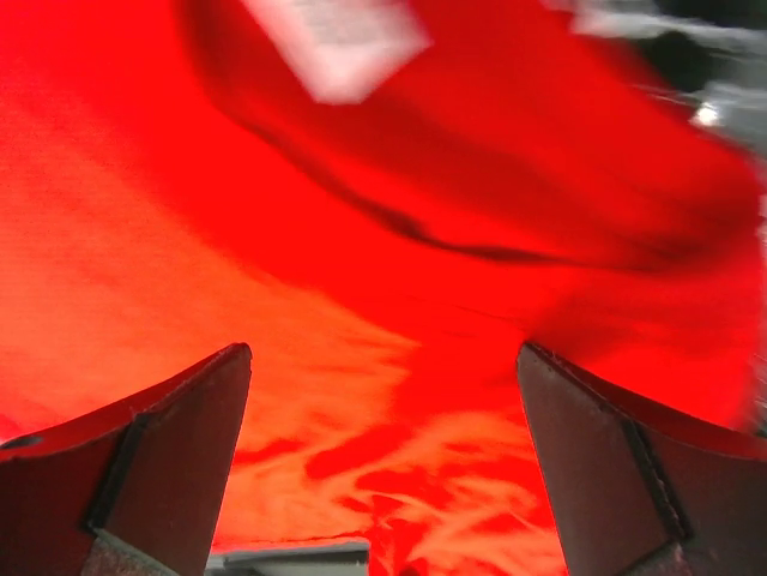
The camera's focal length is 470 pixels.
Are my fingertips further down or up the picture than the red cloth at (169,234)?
down
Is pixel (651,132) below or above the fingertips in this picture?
above
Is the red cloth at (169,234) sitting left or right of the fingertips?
left
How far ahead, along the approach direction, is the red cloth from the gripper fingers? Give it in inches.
1.8 in
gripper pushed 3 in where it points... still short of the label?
no
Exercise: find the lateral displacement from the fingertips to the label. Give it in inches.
left by 0.3 in
